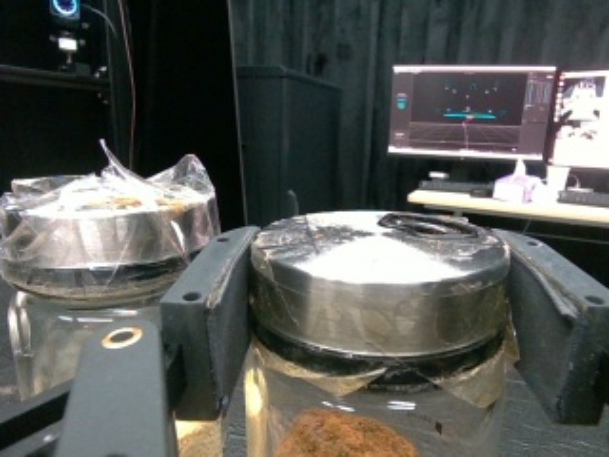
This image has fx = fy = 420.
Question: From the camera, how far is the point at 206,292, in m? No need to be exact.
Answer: ~0.07 meters

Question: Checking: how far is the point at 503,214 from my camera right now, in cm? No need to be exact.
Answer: ~124 centimeters

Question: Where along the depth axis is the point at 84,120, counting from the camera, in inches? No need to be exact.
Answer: ~52 inches

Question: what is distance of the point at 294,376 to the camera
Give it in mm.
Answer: ~73 millimeters

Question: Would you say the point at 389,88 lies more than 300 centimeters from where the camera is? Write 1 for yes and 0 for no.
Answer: 0

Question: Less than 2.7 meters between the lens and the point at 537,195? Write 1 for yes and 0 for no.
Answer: 1

